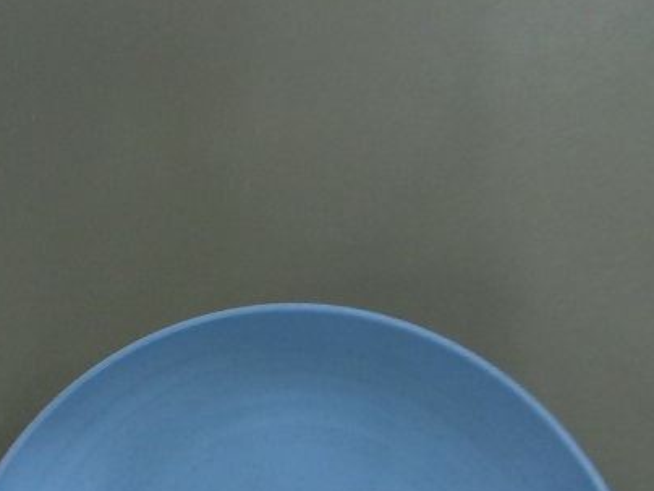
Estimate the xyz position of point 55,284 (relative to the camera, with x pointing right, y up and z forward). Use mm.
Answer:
(-102, -15, 281)

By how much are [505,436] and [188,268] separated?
0.128m

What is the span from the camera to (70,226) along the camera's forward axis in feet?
0.937

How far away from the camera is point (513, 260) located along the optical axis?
27.1 cm

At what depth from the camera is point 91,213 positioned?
0.938 ft

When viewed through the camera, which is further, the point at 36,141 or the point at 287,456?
the point at 36,141

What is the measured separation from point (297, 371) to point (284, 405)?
0.014m

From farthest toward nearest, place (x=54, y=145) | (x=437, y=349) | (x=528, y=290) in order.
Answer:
1. (x=54, y=145)
2. (x=528, y=290)
3. (x=437, y=349)

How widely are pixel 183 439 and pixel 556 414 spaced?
0.130 m

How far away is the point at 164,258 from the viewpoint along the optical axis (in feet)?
0.919

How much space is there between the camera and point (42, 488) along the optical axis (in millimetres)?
239

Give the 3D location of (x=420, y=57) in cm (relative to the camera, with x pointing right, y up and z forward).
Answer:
(3.5, 7.1, 28.9)

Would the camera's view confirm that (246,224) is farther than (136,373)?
Yes

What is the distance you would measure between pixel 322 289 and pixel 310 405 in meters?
0.043

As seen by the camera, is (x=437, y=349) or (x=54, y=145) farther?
(x=54, y=145)

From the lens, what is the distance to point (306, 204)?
11.05 inches

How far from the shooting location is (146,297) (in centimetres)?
27.7

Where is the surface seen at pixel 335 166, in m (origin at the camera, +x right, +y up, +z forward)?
(0.003, 0.030, 0.283)

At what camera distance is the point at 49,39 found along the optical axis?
0.991 feet

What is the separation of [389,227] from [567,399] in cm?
8.7

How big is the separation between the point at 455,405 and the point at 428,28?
0.143 meters

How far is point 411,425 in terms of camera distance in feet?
0.830

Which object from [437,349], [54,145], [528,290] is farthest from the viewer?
[54,145]
